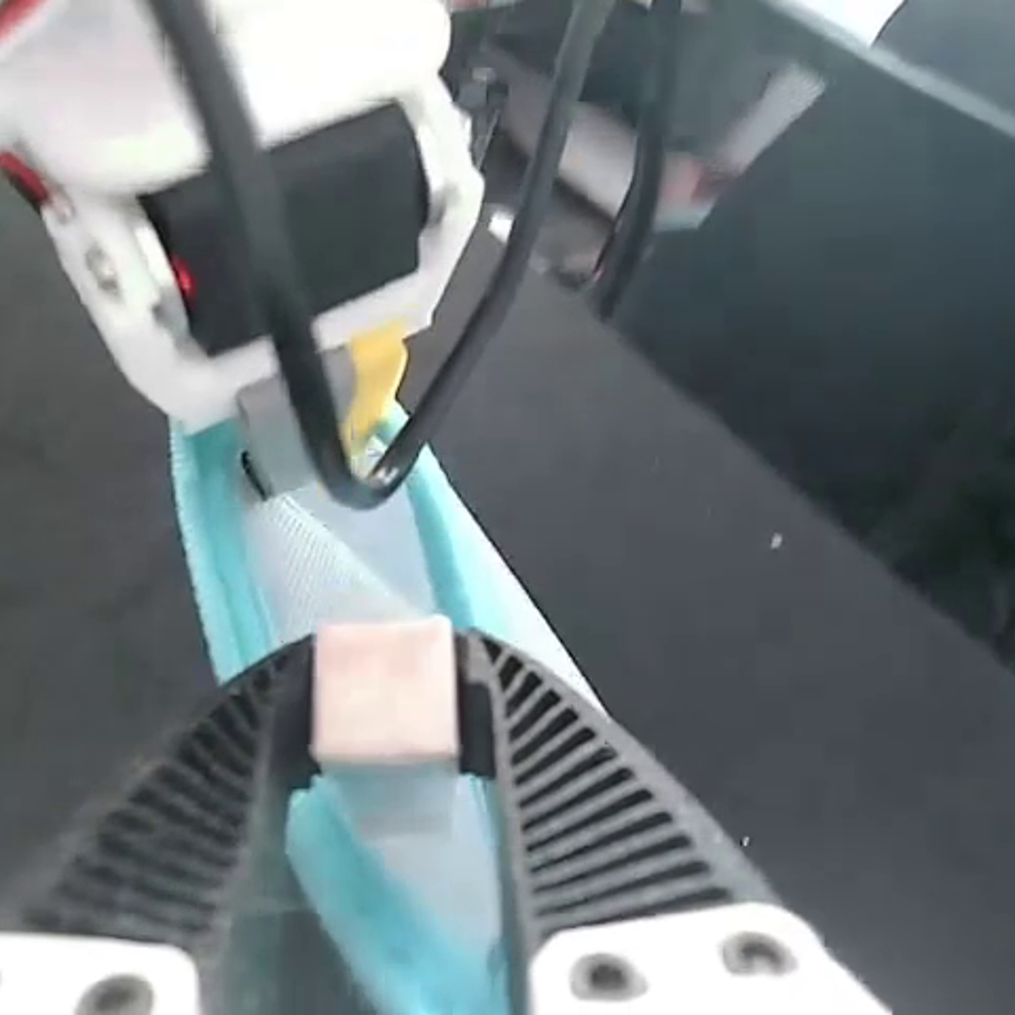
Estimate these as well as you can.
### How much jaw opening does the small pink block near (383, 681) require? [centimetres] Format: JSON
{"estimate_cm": 1.7}

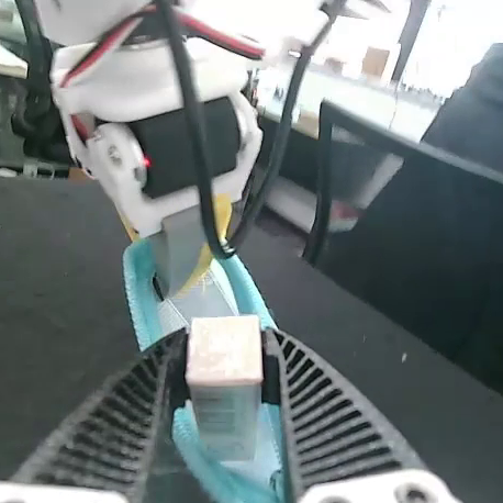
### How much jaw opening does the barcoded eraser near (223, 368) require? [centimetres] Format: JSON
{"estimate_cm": 1.7}

